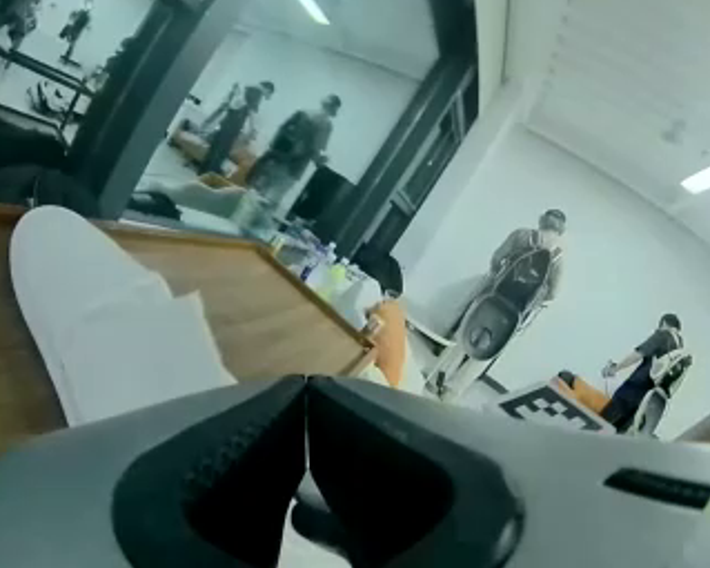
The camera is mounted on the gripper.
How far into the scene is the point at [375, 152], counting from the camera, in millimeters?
Looks like 2330 millimeters.
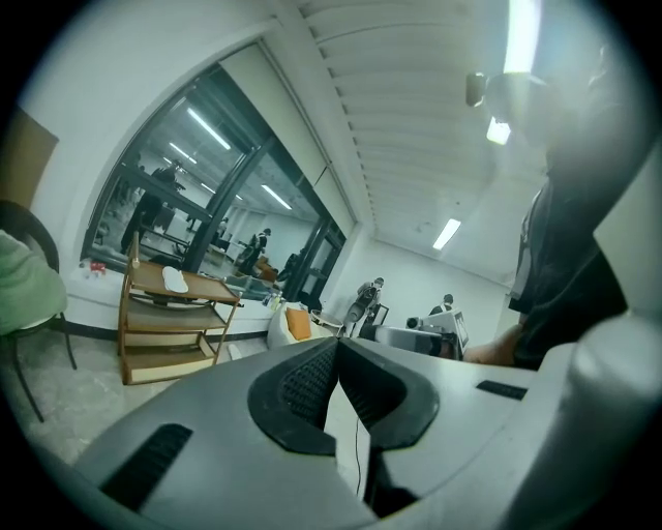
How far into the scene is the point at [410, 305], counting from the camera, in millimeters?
Looks like 3701 millimeters.
